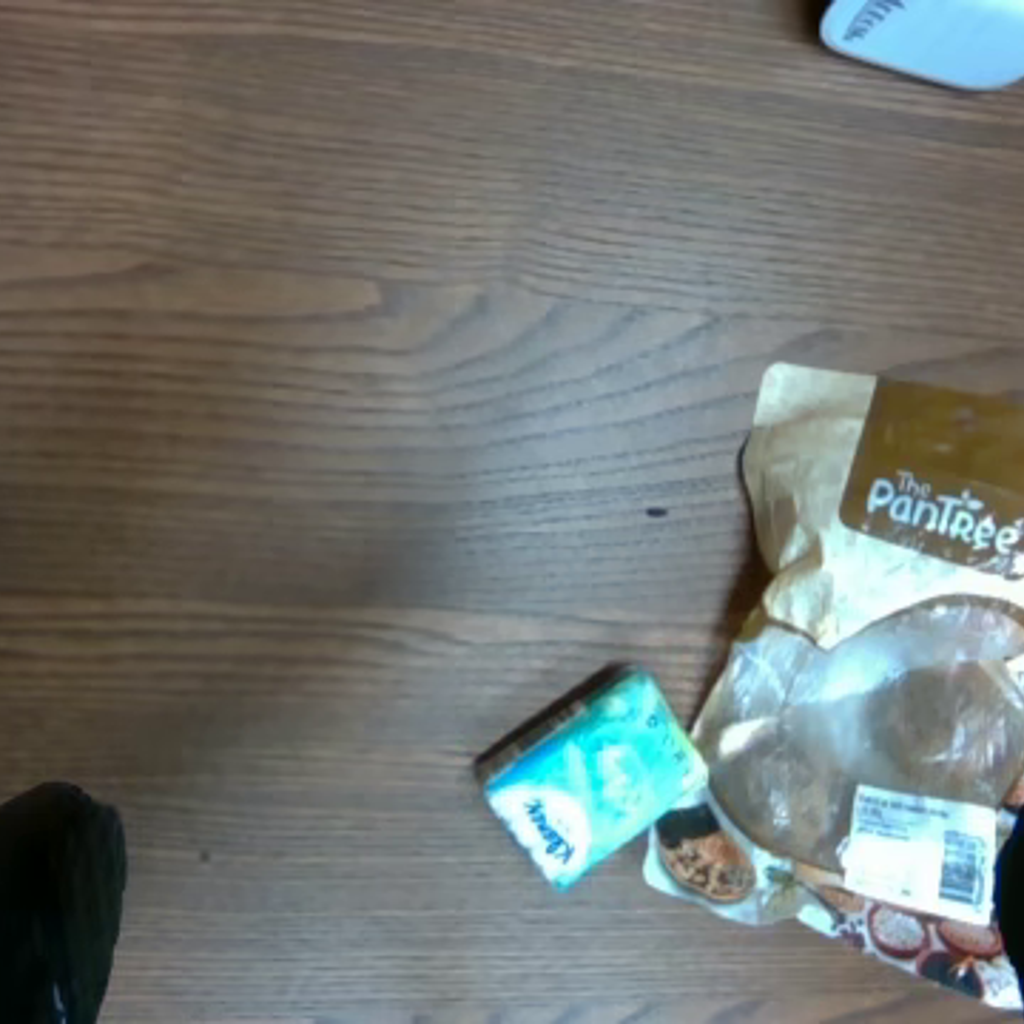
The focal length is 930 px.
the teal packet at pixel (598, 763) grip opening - 2.9 in
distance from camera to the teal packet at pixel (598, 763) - 13.5 in
